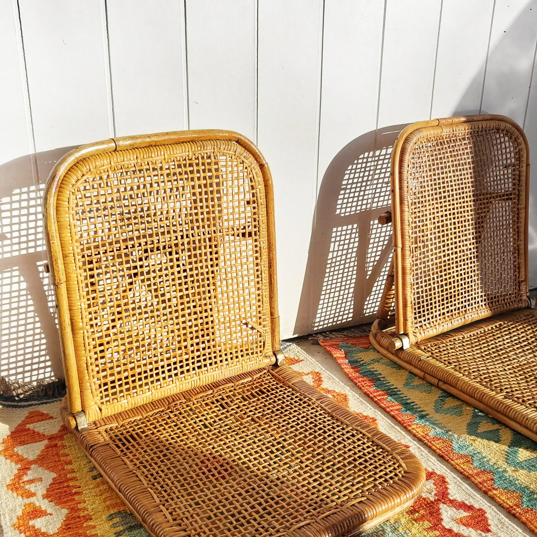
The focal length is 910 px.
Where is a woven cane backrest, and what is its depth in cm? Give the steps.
Pixel: (161, 265)
Opposite edges: (133, 406), (184, 134)
Apparent size = sqrt((184 - 133)^2 + (406 - 134)^2) = 277 px
Real size: about 48.0 cm
Depth = focal length * real size / apparent size = 910 * 48.0 / 277 = 157.7 cm
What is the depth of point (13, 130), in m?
1.579
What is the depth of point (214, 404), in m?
1.609
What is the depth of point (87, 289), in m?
1.520
